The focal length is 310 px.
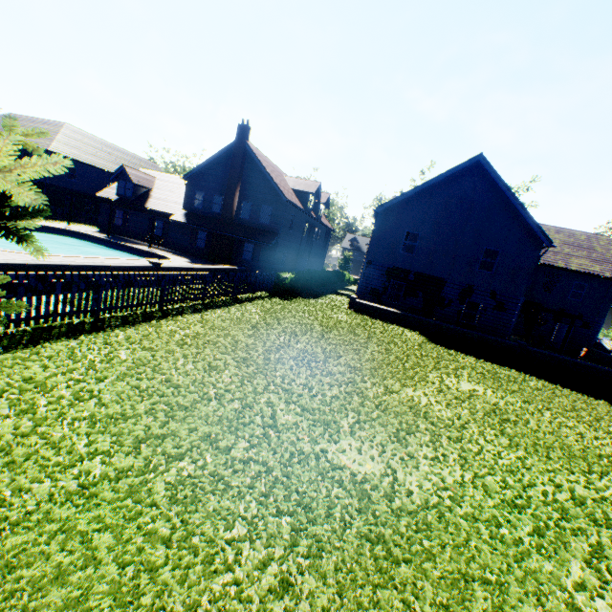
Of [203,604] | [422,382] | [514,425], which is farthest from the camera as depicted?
[422,382]

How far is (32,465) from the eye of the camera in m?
3.55

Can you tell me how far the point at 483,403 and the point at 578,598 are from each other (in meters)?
6.08

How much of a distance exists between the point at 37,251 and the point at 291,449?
13.9 ft

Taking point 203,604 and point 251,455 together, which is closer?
point 203,604

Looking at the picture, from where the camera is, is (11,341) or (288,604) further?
(11,341)

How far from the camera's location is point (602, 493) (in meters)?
6.00

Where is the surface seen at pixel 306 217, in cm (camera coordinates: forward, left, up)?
(3303, -5, 955)

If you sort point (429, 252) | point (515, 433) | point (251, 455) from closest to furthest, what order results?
point (251, 455)
point (515, 433)
point (429, 252)

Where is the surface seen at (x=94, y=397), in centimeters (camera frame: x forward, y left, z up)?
(513, 355, -153)

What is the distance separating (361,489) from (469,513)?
167 centimetres

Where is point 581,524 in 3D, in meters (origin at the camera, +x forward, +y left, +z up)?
(4.89, -4.41, -3.50)

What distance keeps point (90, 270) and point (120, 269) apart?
127 centimetres

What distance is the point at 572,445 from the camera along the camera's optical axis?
785 cm

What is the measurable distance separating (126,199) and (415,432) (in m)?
35.0

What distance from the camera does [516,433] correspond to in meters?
7.58

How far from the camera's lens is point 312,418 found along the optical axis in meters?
6.09

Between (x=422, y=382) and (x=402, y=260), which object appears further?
(x=402, y=260)

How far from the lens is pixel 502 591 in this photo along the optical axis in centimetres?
344

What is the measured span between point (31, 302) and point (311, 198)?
2998 centimetres

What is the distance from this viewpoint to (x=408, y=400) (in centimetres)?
805

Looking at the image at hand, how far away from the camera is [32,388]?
4.92m

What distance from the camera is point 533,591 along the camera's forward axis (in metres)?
3.56
